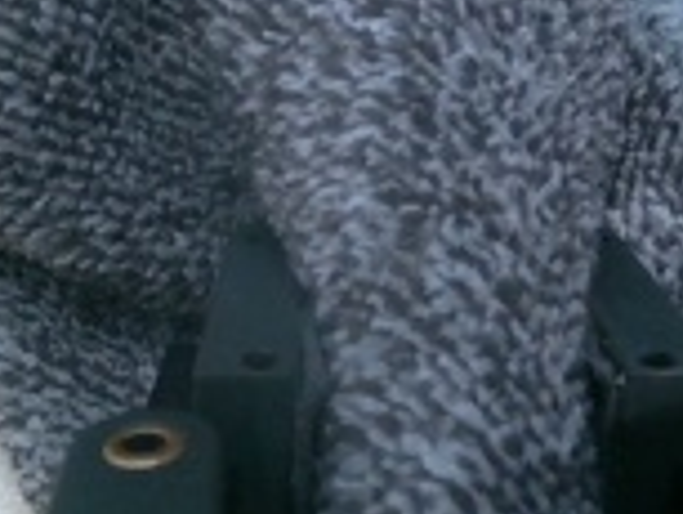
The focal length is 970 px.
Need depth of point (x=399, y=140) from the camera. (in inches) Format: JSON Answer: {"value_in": 3.0}
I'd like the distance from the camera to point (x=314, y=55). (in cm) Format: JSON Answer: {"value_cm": 8.0}
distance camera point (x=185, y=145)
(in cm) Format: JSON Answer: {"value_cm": 8.9}
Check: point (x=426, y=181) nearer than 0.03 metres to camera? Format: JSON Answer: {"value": false}
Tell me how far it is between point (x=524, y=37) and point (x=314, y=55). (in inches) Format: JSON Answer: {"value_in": 0.7}
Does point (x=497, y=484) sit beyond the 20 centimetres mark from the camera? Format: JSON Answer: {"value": false}
